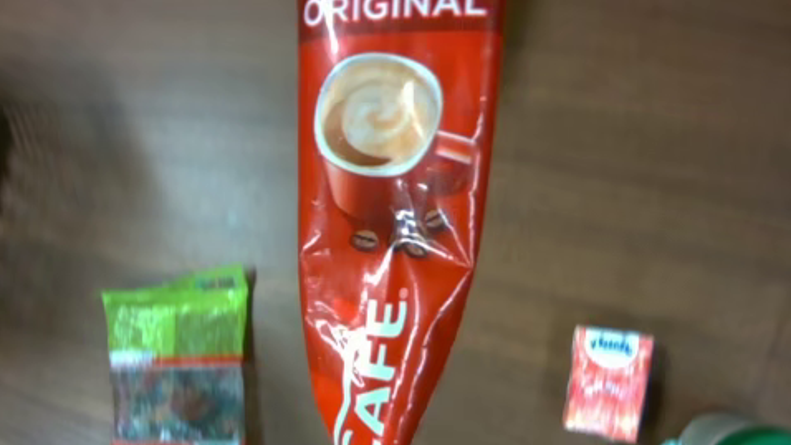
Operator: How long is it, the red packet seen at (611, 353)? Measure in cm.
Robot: 7.4
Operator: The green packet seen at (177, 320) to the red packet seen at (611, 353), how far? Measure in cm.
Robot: 36.3
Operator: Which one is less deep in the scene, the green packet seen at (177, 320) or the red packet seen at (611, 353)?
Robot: red packet
